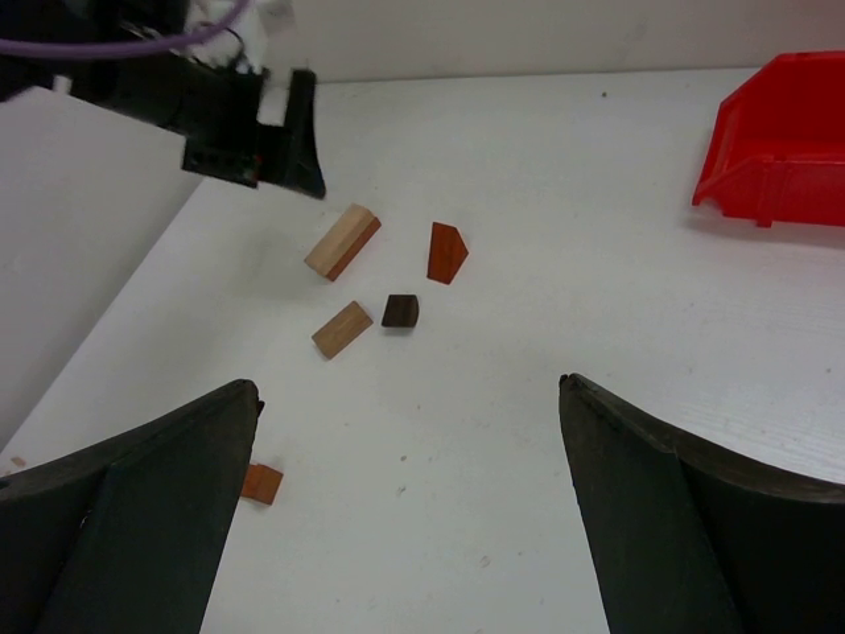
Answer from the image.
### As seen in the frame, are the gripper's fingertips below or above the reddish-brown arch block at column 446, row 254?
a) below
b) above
a)

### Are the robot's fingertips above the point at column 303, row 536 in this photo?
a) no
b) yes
b)

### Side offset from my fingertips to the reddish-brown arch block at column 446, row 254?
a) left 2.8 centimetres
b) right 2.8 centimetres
b)

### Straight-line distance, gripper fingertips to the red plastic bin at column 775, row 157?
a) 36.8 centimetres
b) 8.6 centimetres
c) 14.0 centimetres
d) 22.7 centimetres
a)

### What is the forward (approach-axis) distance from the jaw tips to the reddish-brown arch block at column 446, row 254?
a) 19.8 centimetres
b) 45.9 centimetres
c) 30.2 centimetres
c)

